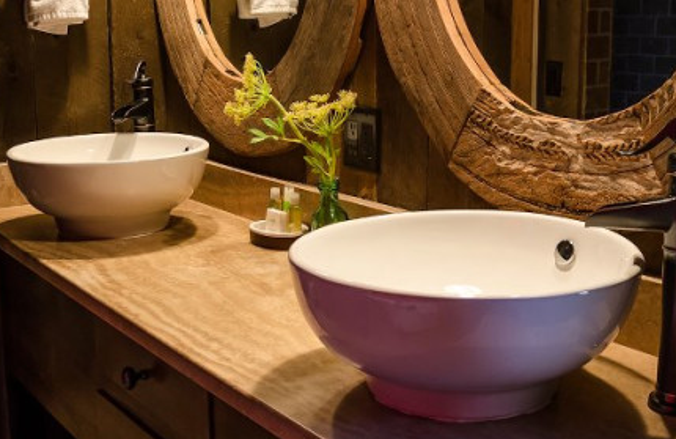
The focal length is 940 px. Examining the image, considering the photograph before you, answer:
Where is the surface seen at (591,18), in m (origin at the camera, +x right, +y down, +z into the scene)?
(0.36, -0.29, 1.32)

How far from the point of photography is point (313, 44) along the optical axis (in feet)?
6.38

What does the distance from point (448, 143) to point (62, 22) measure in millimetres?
1167

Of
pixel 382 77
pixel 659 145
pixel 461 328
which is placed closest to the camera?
pixel 461 328

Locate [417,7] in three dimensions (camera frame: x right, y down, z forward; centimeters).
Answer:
(14, -37, 163)

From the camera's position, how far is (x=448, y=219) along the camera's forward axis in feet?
4.45

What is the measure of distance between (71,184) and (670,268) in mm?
1233

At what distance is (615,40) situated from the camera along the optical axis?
1298mm

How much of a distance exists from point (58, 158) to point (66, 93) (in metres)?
0.22

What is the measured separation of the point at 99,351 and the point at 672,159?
1104 millimetres

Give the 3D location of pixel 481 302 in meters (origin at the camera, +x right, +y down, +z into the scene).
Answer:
(0.14, 0.08, 0.91)

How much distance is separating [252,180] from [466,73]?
76 centimetres

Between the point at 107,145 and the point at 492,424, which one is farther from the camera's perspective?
the point at 107,145

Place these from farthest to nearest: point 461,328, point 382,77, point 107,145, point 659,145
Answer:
point 107,145 > point 382,77 > point 659,145 > point 461,328

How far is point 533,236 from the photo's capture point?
1302 millimetres

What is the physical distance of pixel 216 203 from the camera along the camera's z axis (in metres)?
2.31

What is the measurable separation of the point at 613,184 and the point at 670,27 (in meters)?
0.23

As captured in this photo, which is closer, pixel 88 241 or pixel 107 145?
pixel 88 241

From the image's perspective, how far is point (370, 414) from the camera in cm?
109

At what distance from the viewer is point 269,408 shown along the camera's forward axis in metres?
1.11

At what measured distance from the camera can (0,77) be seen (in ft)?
7.83

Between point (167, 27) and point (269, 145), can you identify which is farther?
point (167, 27)

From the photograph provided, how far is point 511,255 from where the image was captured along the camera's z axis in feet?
4.33
